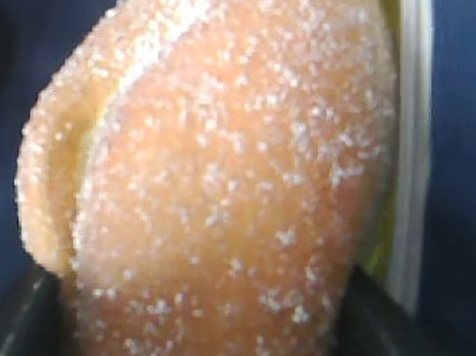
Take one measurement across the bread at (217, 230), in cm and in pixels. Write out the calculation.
True span ≈ 5.2 cm
Edges: (16, 178), (353, 266)
Apparent span = sqrt((353 - 16)^2 + (266 - 178)^2) = 348 px
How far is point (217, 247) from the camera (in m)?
0.094
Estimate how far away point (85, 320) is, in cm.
10.2
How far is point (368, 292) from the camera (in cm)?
10.3
